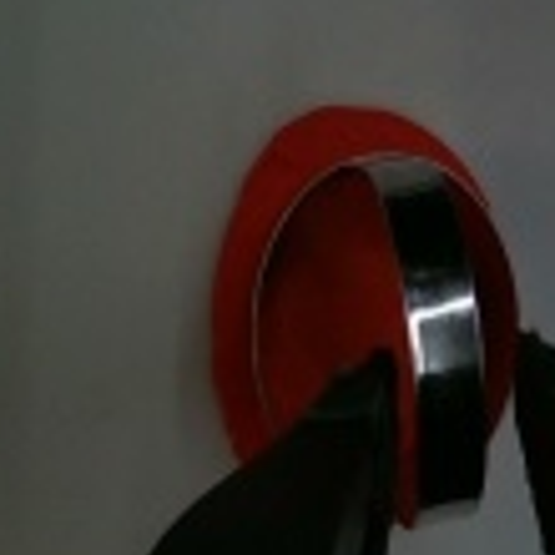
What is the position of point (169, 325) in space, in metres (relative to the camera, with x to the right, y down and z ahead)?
(-0.026, 0.009, 0.199)

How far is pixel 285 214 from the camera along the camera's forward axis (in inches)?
6.95

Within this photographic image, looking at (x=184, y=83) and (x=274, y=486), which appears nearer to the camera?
(x=274, y=486)

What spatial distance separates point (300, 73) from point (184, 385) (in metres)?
0.064

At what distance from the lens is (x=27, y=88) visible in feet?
0.650

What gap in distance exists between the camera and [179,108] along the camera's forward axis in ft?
0.651

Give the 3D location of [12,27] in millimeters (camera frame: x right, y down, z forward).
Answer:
(-61, -44, 198)

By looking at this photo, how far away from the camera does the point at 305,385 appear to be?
0.168 meters

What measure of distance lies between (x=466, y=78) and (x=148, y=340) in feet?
0.307

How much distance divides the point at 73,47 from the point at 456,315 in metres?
0.111

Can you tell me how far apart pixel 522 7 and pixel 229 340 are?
99mm

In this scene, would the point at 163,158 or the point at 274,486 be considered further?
the point at 163,158

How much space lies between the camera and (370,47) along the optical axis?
0.652 ft

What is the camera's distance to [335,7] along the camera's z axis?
0.199 metres

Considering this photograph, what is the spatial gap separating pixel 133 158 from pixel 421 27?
0.075 metres

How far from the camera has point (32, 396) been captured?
0.653ft

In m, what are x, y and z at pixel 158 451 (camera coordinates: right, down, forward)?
(-0.028, 0.032, 0.199)

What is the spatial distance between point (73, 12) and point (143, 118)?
0.97 inches

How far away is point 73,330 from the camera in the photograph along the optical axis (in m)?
0.199

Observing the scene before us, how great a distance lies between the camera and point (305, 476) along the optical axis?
0.317 feet
